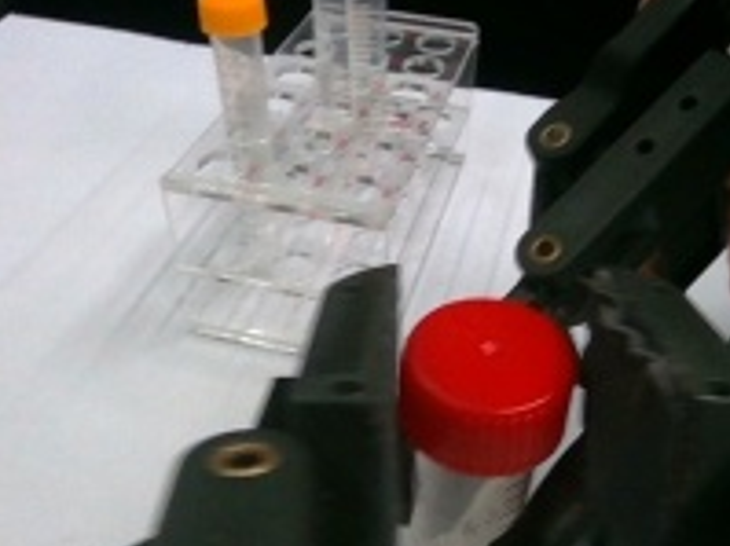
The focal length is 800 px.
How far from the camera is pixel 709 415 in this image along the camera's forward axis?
0.07m

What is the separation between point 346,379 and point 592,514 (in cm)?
4.7

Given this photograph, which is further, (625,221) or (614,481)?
(625,221)

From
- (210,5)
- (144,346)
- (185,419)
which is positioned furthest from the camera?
(144,346)

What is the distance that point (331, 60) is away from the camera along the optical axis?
354mm

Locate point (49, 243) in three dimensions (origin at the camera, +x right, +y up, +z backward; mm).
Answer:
(-138, 13, -360)

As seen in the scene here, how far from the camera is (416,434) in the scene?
0.327 feet

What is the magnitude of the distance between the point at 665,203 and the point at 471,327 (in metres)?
0.05

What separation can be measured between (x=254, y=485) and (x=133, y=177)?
1.167 ft

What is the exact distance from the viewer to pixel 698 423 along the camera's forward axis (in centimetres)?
6.8

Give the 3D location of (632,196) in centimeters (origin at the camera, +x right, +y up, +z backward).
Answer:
(4.4, 1.3, -12.8)

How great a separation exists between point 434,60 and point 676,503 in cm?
30.3

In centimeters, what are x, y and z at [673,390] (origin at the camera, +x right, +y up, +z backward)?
(2.9, -1.1, -7.2)

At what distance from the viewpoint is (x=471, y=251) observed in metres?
0.36

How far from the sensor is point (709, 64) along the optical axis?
0.13 metres

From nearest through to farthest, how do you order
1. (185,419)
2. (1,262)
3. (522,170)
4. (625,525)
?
1. (625,525)
2. (185,419)
3. (1,262)
4. (522,170)

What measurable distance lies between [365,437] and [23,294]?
296 mm

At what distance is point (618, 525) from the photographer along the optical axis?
0.267 feet

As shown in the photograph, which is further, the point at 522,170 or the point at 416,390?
the point at 522,170

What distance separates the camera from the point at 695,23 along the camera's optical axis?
0.14 meters

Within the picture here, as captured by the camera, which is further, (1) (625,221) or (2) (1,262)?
(2) (1,262)

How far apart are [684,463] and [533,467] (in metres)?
0.03

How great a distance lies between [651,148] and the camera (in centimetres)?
13.3
